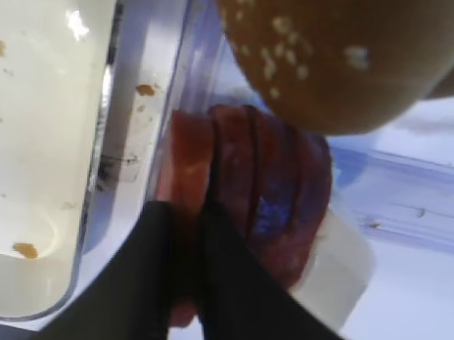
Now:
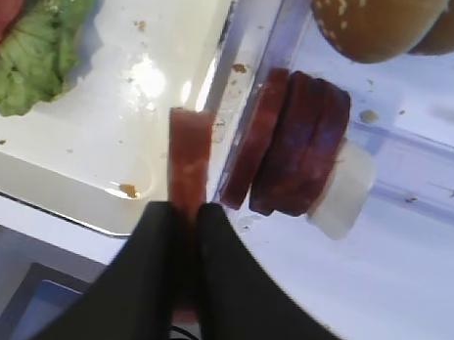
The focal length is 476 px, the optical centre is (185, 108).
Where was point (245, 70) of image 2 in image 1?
[153, 92]
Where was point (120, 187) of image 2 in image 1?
[14, 247]
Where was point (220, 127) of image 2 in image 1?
[132, 164]
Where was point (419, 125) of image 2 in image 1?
[378, 139]
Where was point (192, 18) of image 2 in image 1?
[68, 31]
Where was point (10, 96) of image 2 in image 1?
out of view
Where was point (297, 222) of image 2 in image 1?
hidden
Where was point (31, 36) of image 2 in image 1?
out of view
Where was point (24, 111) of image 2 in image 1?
out of view
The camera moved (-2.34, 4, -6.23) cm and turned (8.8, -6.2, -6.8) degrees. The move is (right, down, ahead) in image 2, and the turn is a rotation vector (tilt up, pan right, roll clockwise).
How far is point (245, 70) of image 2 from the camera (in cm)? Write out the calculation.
In image 1: (153, 92)
Lens distortion: small
Without the rotation = (153, 92) rotated by (-8.8, 6.2, 6.8) degrees = (202, 165)
Disparity in y = 165 - 70 = 95 px
Pixels from centre = 165 - 108 = 57 px
Depth = (focal length · move down - pixels from centre · move ahead) / disparity = (476 · 4 - 57 · (-6.23)) / 95 = (1904 - (-355.11)) / 95 = 2259.11 / 95 = 23.8 cm
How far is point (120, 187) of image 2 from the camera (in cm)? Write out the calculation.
In image 1: (14, 247)
Lens distortion: small
Without the rotation = (14, 247) rotated by (-8.8, 6.2, 6.8) degrees = (43, 305)
Disparity in y = 305 - 187 = 118 px
Pixels from centre = 305 - 108 = 197 px
Depth = (focal length · move down - pixels from centre · move ahead) / disparity = (476 · 4 - 197 · (-6.23)) / 118 = (1904 - (-1227.31)) / 118 = 3131.31 / 118 = 26.5 cm
